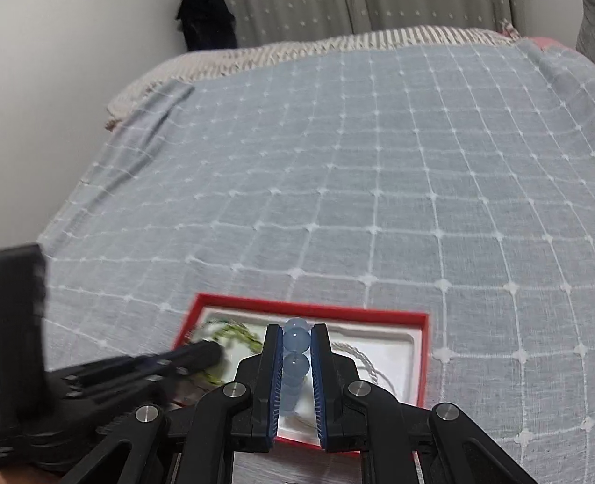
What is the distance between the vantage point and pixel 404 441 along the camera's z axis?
5.1 cm

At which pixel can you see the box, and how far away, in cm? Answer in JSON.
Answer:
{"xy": [421, 356], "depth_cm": 16.6}

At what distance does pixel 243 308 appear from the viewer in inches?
8.97

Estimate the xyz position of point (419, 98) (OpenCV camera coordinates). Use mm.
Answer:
(259, -310, 518)

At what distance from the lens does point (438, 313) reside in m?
0.234

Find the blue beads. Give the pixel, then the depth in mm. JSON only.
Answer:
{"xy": [296, 342], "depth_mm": 122}

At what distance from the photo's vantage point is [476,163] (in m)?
0.381

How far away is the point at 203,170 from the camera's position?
54.5 centimetres

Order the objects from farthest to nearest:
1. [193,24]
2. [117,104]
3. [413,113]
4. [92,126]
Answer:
1. [193,24]
2. [92,126]
3. [117,104]
4. [413,113]

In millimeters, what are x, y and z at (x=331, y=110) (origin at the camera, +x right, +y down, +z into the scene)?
(73, -289, 579)

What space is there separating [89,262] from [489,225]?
63.9 cm

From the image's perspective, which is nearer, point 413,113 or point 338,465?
point 338,465

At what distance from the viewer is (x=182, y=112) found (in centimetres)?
74.6

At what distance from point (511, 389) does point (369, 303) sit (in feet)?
0.514

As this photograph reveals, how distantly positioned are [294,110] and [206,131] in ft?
0.777

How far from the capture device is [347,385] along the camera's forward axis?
3.01 inches

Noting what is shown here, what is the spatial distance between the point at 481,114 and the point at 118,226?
2.481 ft

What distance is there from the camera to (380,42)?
25.24 inches

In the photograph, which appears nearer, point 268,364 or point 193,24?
point 268,364
